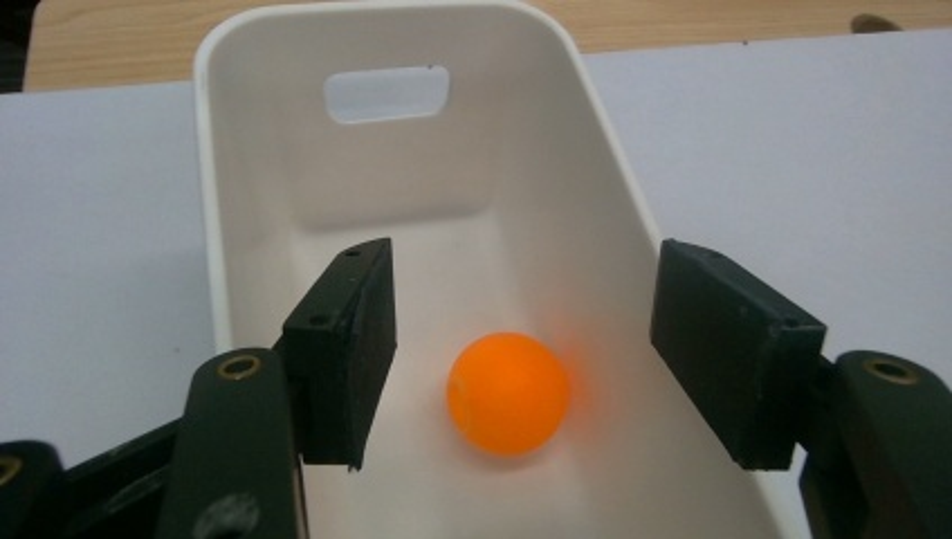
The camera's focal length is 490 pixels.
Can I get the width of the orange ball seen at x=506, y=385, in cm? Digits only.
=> 4.1
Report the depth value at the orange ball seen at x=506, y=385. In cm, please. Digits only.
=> 16.3
